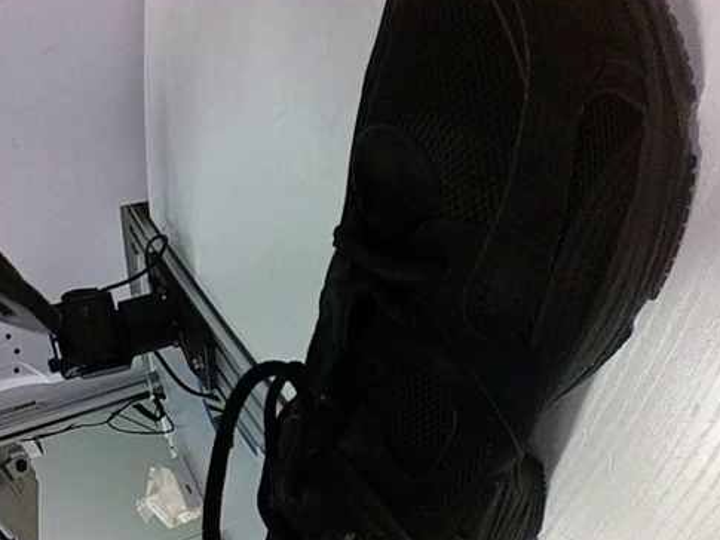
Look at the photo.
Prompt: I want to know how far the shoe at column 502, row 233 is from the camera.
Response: 10.3 cm

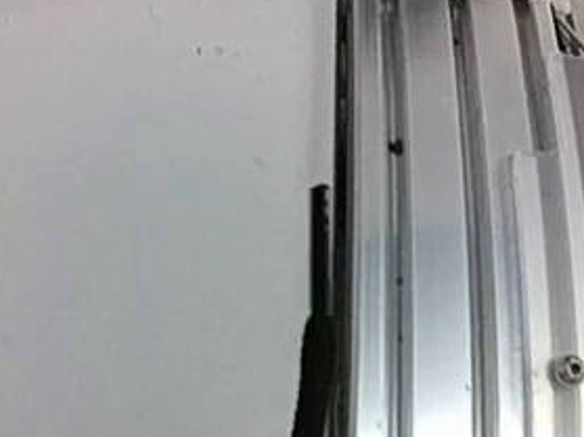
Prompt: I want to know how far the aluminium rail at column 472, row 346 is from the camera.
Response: 23.5 cm

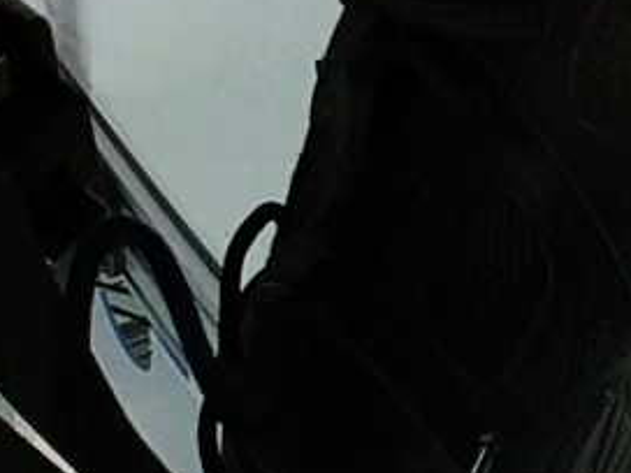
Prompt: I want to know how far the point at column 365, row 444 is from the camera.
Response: 12.8 cm

